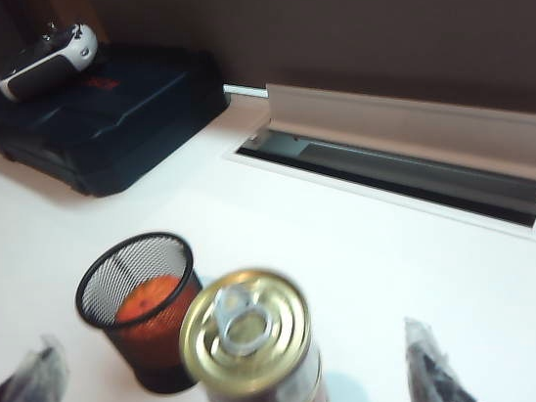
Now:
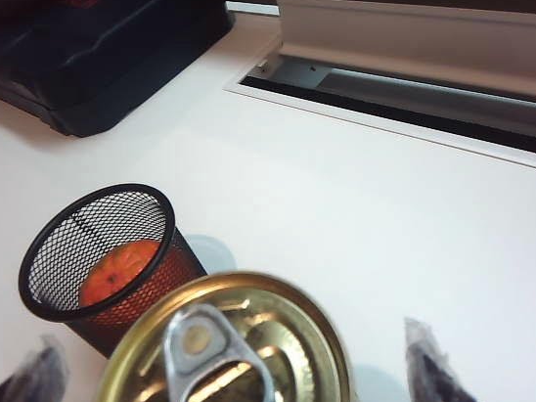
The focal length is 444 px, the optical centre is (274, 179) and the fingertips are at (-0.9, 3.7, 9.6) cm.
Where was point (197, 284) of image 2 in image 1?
[230, 275]
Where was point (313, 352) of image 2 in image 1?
[292, 309]
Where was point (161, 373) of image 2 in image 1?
[214, 318]
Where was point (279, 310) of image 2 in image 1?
[276, 289]
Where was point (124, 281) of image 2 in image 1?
[153, 304]
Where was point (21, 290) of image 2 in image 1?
[79, 308]
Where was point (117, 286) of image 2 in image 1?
[148, 308]
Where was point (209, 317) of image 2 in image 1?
[238, 290]
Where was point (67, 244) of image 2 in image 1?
[107, 277]
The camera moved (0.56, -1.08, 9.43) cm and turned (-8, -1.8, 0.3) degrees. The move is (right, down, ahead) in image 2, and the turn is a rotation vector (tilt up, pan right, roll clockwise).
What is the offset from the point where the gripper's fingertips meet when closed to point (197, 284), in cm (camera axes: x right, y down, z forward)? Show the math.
Same point in image 1: (230, 275)
Lens distortion: small
Corrected for the turn = (230, 275) rotated by (8, 1.8, -0.3) degrees = (245, 212)
Shift in y = 212 - 284 = -72 px
Pixels from centre = 212 - 179 = 33 px
Depth = (focal length × move down - pixels from centre × move ahead) / shift = (444 × (-1.08) - 33 × 9.43) / (-72) = (-479.52 - 311.19) / (-72) = -790.71 / (-72) = 11.0 cm
Right of the camera = (x - centre x) × depth / focal length = (197 - 274) × 11.0 / 444 = -1.9 cm
Down from the camera = (y - centre y) × depth / focal length = (284 - 179) × 11.0 / 444 = 2.6 cm
From the fingertips = (right, down, depth) - fingertips = (-1.9, 2.6, 11.0) - (-0.9, 3.7, 9.6) = (-1.0, -1.1, 1.4) cm
Would the fingertips close on that exact spot? no
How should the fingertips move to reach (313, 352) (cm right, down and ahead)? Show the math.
Same point in image 1: (292, 309)
Lens distortion: small
Corrected for the turn = (292, 309) rotated by (8, 1.8, -0.3) degrees = (306, 244)
Shift in y = 244 - 352 = -108 px
Pixels from centre = 244 - 179 = 65 px
Depth = (focal length × move down - pixels from centre × move ahead) / shift = (444 × (-1.08) - 65 × 9.43) / (-108) = (-479.52 - 612.95) / (-108) = -1092.47 / (-108) = 10.1 cm
Right of the camera = (x - centre x) × depth / focal length = (313 - 274) × 10.1 / 444 = 0.9 cm
Down from the camera = (y - centre y) × depth / focal length = (352 - 179) × 10.1 / 444 = 3.9 cm
From the fingertips = (right, down, depth) - fingertips = (0.9, 3.9, 10.1) - (-0.9, 3.7, 9.6) = (1.8, 0.2, 0.5) cm
Would the fingertips close on that exact spot? yes
